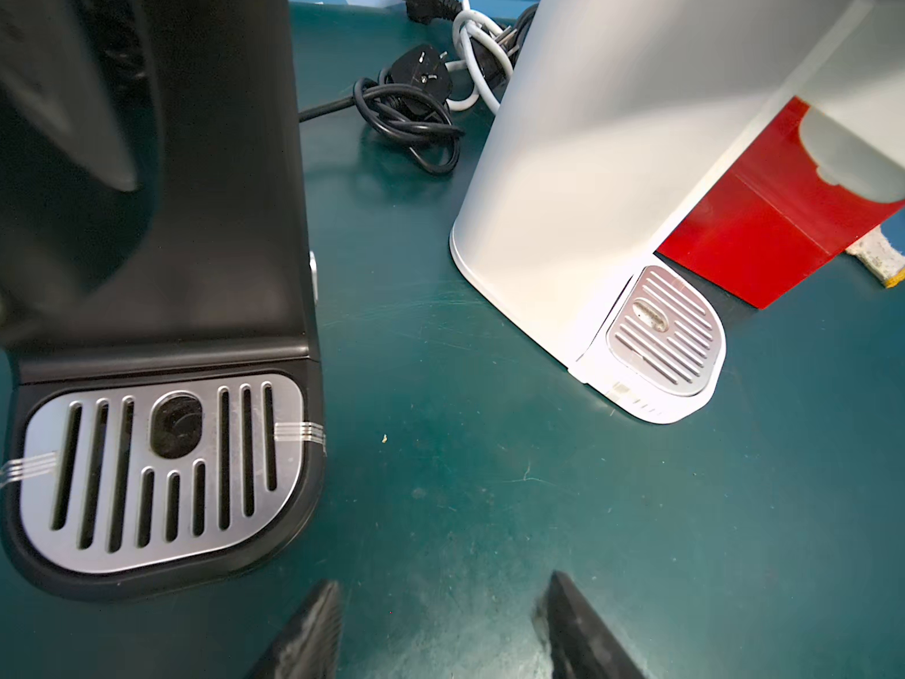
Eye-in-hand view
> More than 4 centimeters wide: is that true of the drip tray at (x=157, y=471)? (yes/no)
Yes.
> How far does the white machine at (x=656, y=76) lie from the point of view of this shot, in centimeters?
I'd estimate 13.6 centimeters.
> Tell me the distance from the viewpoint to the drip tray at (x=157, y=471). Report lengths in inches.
I'd estimate 6.0 inches.
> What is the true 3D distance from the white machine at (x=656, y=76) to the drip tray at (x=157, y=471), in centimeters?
Just about 23.3 centimeters.
